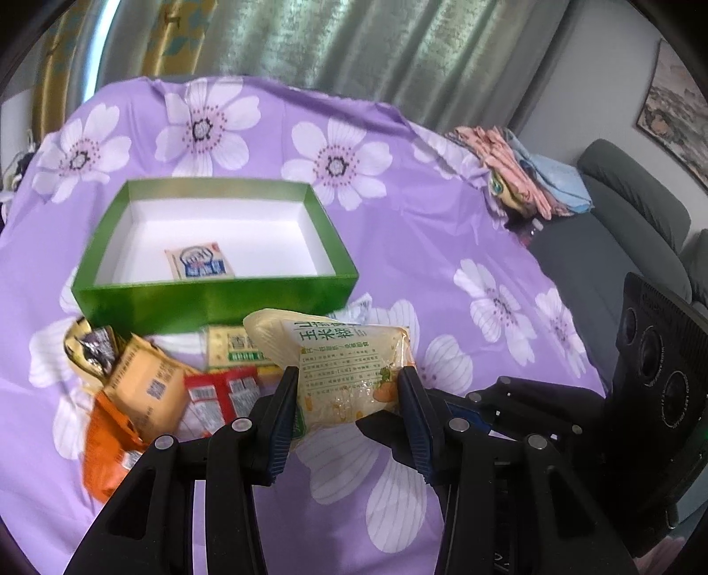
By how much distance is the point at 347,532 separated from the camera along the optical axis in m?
0.153

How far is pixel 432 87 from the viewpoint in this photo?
0.828 m

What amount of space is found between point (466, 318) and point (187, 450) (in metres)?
0.401

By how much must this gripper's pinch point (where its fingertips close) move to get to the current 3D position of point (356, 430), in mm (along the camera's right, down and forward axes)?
(5, 77, 90)

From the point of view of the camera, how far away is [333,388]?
4.05 inches

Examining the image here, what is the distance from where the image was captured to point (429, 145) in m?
0.545

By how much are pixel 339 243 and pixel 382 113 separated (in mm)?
409

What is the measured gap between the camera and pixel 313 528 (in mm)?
149

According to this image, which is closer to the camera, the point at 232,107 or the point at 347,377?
the point at 347,377

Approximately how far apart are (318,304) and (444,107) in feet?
3.876

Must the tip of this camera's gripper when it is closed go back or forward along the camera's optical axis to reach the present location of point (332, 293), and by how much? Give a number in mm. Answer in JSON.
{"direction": "forward", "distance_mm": 130}

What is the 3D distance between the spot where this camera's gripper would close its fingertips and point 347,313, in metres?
0.123

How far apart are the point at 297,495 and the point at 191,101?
0.620m

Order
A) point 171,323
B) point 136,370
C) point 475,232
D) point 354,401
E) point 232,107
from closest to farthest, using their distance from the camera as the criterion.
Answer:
1. point 354,401
2. point 136,370
3. point 171,323
4. point 232,107
5. point 475,232

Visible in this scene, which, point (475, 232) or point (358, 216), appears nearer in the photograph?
point (358, 216)

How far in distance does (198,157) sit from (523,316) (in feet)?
2.429

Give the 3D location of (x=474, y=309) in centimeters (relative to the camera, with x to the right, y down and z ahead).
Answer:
(20.3, 1.2, 41.8)

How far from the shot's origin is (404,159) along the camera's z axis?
552 millimetres

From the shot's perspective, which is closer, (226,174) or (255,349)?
(255,349)

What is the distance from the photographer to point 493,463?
0.058 m

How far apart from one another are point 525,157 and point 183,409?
0.948 m

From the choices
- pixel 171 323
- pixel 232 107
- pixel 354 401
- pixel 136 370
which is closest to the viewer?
pixel 354 401

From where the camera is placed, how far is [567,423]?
0.308ft

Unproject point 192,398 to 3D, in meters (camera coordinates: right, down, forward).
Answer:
(-0.120, 0.073, 0.172)

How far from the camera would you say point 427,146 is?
1.798 ft

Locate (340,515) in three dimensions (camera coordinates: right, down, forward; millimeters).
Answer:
(-8, 164, 162)

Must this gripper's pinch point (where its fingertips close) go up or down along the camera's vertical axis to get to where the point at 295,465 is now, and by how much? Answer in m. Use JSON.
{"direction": "down", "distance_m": 0.093}
